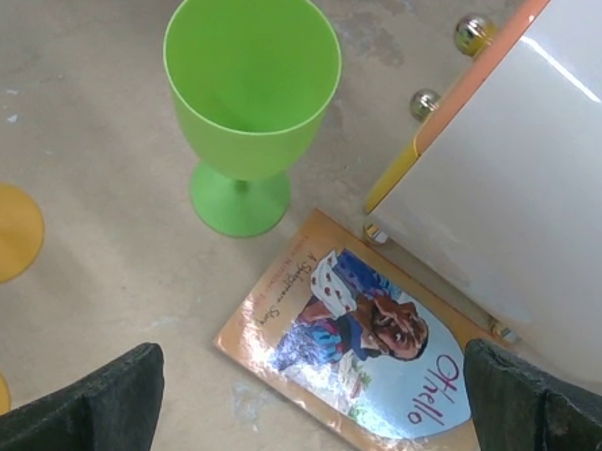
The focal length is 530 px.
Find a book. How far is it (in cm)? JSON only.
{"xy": [337, 329], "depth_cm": 38.9}
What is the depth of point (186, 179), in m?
0.400
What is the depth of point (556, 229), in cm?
23.0
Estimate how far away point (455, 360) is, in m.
0.399
